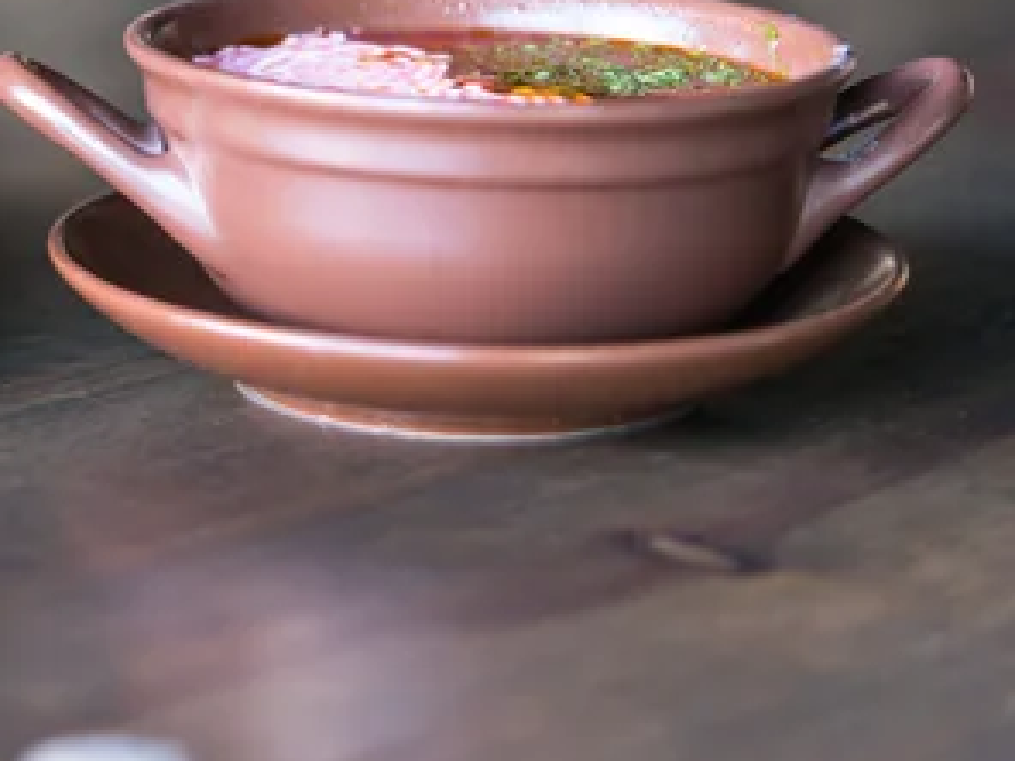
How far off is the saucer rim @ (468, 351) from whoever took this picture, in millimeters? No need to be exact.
about 754 mm
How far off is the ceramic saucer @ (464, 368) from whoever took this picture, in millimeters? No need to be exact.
about 754 mm
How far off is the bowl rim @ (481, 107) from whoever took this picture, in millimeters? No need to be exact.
about 746 mm
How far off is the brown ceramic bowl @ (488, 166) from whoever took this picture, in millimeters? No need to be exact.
about 749 mm
